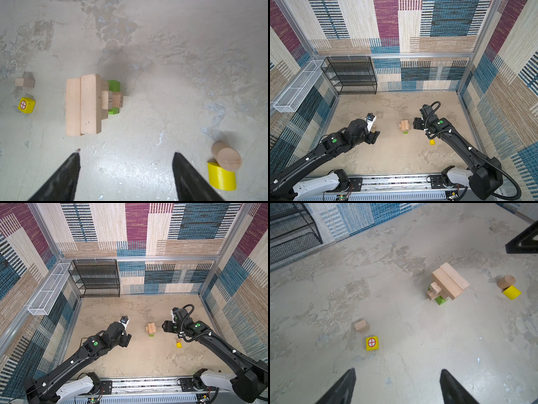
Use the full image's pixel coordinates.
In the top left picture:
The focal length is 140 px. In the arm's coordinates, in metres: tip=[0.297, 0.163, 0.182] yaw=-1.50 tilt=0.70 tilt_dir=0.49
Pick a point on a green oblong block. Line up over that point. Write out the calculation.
Green oblong block: pixel (114, 86)
Spot straight below the gripper: (155, 128)
Error right in the image: about -0.068 m
Error up in the image: about 0.074 m
Image right, in the arm's axes = (cos(yaw), sin(yaw)) = (cos(-1.50), sin(-1.50)) = (0.071, -0.997)
Image up, in the arm's axes = (-sin(yaw), cos(yaw)) = (0.997, 0.071)
Move = error right * image right + error up * image up = -0.068 * (0.071, -0.997) + 0.074 * (0.997, 0.071) = (0.069, 0.073) m
Target = tip + move = (0.297, 0.163) + (0.069, 0.073) = (0.366, 0.236) m
Distance to move = sqrt(0.069^2 + 0.073^2) = 0.100 m
Lined up before the move (within 0.02 m)? 0.100 >= 0.02, so no
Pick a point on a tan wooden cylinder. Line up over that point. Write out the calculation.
Tan wooden cylinder: pixel (227, 156)
Spot straight below the gripper: (155, 128)
Error right in the image: about 0.102 m
Error up in the image: about -0.027 m
Image right, in the arm's axes = (cos(yaw), sin(yaw)) = (cos(-1.50), sin(-1.50)) = (0.071, -0.997)
Image up, in the arm's axes = (-sin(yaw), cos(yaw)) = (0.997, 0.071)
Move = error right * image right + error up * image up = 0.102 * (0.071, -0.997) + (-0.027) * (0.997, 0.071) = (-0.020, -0.104) m
Target = tip + move = (0.297, 0.163) + (-0.020, -0.104) = (0.277, 0.059) m
Distance to move = sqrt((-0.020)^2 + (-0.104)^2) = 0.106 m
Lined up before the move (within 0.02 m)? 0.106 >= 0.02, so no
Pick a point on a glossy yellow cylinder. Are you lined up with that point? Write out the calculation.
Glossy yellow cylinder: pixel (221, 177)
Spot straight below the gripper: (155, 128)
Error right in the image: about 0.097 m
Error up in the image: about -0.060 m
Image right, in the arm's axes = (cos(yaw), sin(yaw)) = (cos(-1.50), sin(-1.50)) = (0.071, -0.997)
Image up, in the arm's axes = (-sin(yaw), cos(yaw)) = (0.997, 0.071)
Move = error right * image right + error up * image up = 0.097 * (0.071, -0.997) + (-0.060) * (0.997, 0.071) = (-0.053, -0.101) m
Target = tip + move = (0.297, 0.163) + (-0.053, -0.101) = (0.244, 0.062) m
Distance to move = sqrt((-0.053)^2 + (-0.101)^2) = 0.114 m
Lined up (within 0.02 m)? 0.114 >= 0.02, so no
